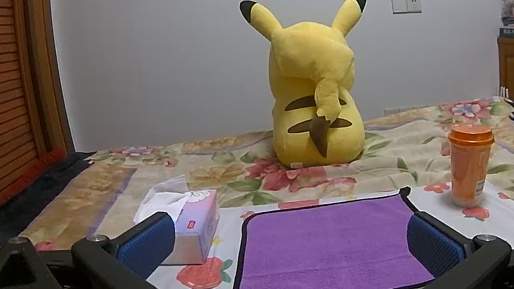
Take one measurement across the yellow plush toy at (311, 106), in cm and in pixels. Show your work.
Physical size ≈ 36.0 cm
Edge pixels: (304, 22), (316, 164)
Size in the image = √((316 − 304)² + (164 − 22)²) = 143 px
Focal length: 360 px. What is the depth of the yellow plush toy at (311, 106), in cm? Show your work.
Depth = focal length × physical size ÷ size in the image = 360 × 36.0 ÷ 143 = 90.6 cm
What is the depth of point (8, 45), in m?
0.732
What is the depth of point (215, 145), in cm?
113.9
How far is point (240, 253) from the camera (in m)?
0.517
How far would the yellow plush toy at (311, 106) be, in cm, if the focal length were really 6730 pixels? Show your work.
Depth = focal length × physical size ÷ size in the image = 6730 × 36.0 ÷ 143 = 1694.3 cm
